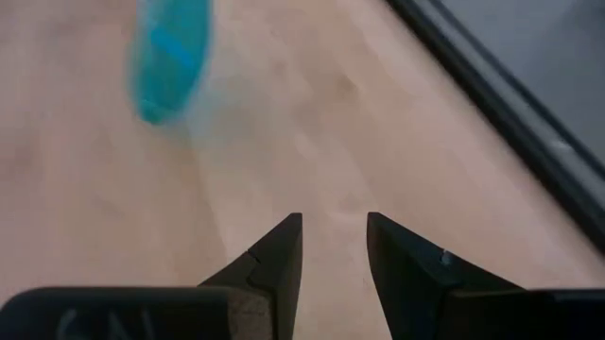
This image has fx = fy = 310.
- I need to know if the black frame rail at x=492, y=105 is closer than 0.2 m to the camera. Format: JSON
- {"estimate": false}
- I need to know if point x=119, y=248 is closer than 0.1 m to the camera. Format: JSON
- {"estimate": false}
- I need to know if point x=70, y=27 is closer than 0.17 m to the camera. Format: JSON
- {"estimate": false}
